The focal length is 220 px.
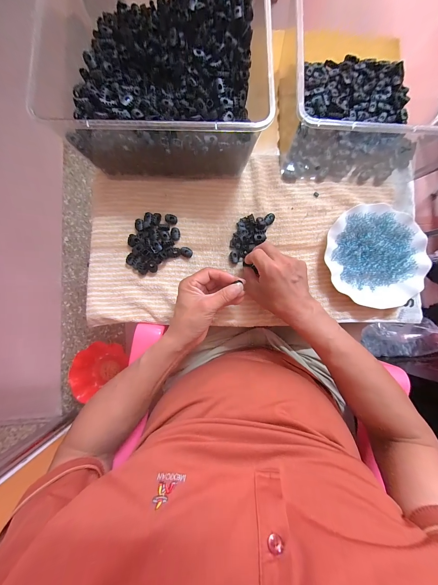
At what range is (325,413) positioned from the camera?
0.294 meters

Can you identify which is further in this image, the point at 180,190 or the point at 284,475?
the point at 180,190

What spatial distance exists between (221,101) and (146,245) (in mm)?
258

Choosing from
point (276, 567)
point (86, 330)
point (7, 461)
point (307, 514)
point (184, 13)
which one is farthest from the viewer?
point (86, 330)

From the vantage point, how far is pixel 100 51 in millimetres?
367

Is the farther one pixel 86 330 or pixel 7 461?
pixel 86 330

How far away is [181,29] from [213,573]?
666 mm

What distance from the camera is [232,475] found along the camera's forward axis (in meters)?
0.215

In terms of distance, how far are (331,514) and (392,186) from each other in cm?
51.7

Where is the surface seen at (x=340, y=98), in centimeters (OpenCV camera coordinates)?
(23.2, -37.1, 41.8)

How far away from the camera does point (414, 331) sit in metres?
0.768

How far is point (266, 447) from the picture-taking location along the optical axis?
23.9 centimetres

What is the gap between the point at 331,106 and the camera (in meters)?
0.412

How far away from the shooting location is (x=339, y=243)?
0.385 meters

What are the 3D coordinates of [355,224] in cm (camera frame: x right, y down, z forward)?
(23.9, -11.8, 38.2)

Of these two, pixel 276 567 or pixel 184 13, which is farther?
pixel 184 13

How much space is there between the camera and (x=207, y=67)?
35.3 centimetres

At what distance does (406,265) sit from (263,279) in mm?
280

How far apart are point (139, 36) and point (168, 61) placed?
62 millimetres

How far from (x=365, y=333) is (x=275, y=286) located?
729mm

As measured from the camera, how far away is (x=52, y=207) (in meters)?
0.991

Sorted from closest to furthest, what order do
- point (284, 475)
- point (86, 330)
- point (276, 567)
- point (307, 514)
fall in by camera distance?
point (276, 567) < point (307, 514) < point (284, 475) < point (86, 330)

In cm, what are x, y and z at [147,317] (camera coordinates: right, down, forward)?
(-12.4, 4.4, 38.0)
